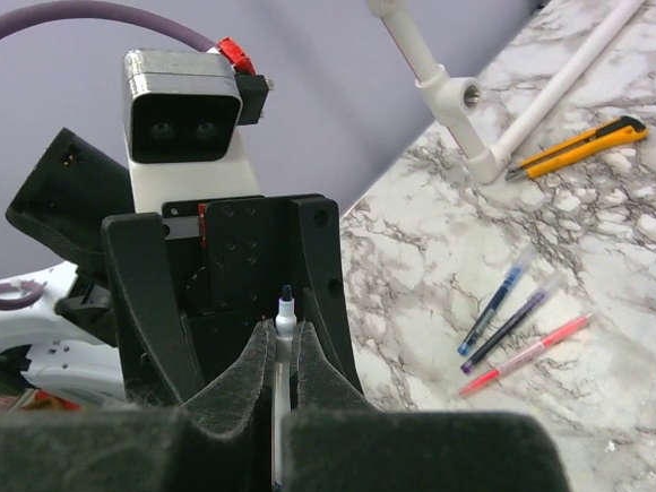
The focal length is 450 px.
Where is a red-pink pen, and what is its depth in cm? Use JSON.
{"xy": [566, 330], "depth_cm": 41.4}
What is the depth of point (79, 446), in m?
0.031
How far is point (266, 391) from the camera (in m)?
0.087
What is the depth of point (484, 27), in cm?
74.0
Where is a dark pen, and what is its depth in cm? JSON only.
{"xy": [547, 287], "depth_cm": 44.8}
